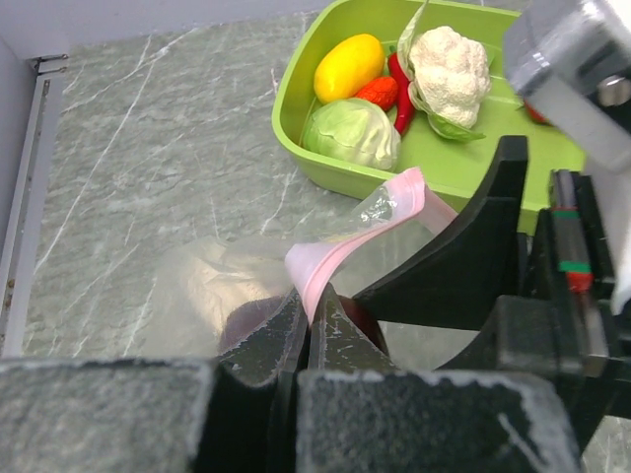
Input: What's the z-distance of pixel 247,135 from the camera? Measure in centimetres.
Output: 52.2 centimetres.
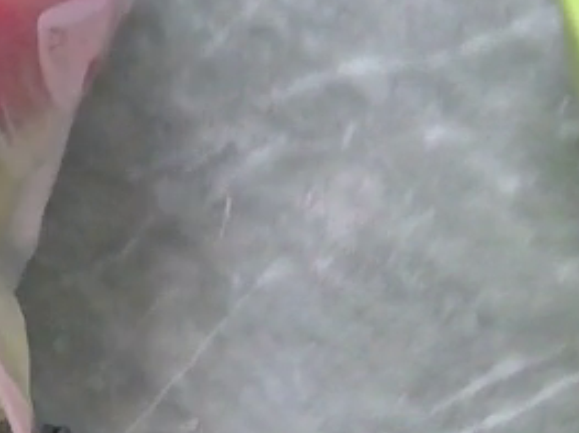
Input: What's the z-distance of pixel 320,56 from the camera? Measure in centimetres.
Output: 38.5 centimetres.
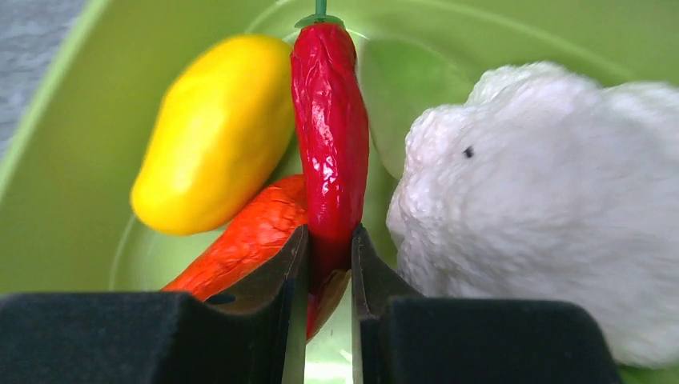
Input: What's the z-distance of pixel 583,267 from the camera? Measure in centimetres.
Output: 9.9 centimetres.
